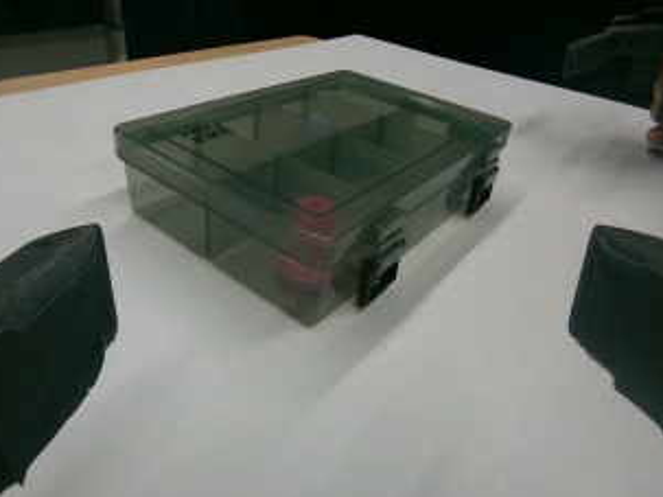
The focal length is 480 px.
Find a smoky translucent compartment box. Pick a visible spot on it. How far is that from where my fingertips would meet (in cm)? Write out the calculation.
Where the fingertips would meet: pixel (351, 290), depth ≈ 11.2 cm
Smoky translucent compartment box: pixel (300, 176), depth ≈ 22.5 cm
Ahead = object depth − fingertip depth = 22.5 − 11.2 = 11.3 cm
Right of the fingertips ≈ -1.3 cm
Down from the fingertips ≈ -4.7 cm
Straight-line distance = √(ahead² + right² + down²) = √(11.3² + (-1.3)² + (-4.7)²) = 12.3 cm
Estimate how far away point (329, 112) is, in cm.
31.7
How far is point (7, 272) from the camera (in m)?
0.07
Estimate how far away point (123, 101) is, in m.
0.38
